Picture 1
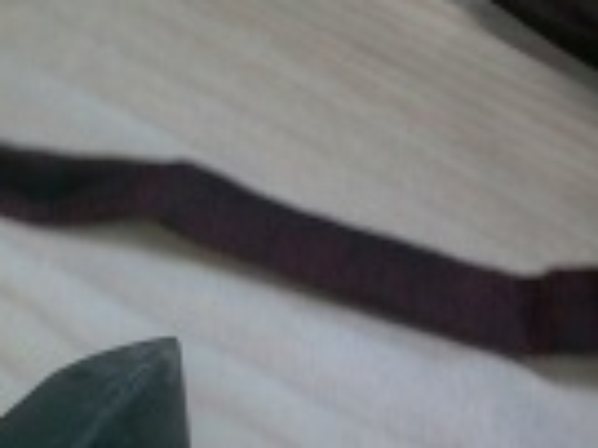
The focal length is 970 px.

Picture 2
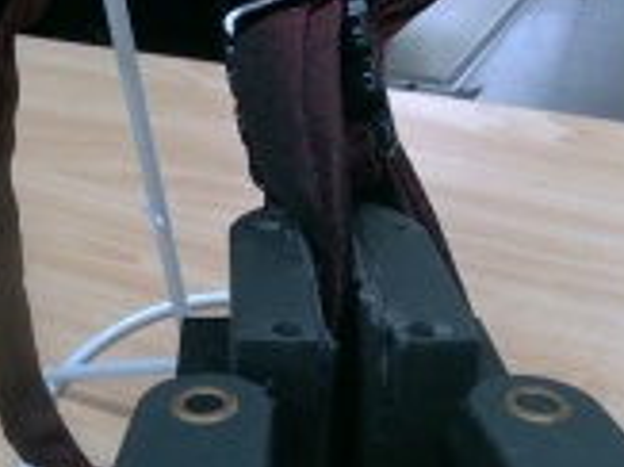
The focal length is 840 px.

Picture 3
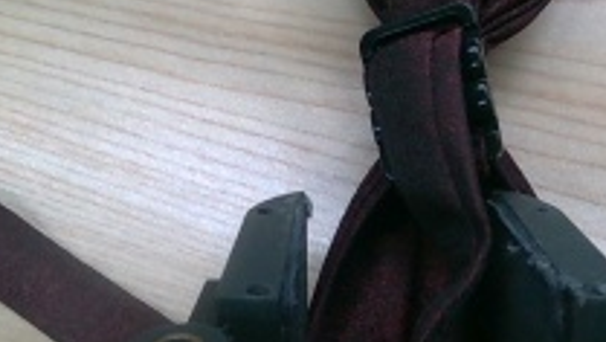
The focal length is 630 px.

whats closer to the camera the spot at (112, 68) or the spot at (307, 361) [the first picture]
The spot at (307, 361) is the nearer one.

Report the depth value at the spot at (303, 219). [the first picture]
Depth: 169 millimeters.

